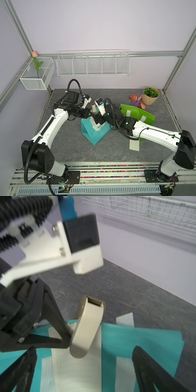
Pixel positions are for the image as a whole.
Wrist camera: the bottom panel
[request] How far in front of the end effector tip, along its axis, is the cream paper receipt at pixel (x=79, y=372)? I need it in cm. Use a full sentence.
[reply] Along where the gripper points, the separation between its tips and the cream paper receipt at pixel (x=79, y=372) is 2.1 cm.
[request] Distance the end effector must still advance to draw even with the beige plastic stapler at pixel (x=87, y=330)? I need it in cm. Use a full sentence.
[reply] The forward distance from the fingertips along the gripper's axis to the beige plastic stapler at pixel (x=87, y=330) is 3.2 cm.
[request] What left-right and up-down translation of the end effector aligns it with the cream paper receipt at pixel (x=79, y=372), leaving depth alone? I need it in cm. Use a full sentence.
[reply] The sideways and vertical offset from the gripper's axis to the cream paper receipt at pixel (x=79, y=372) is 0.7 cm left and 6.4 cm down.
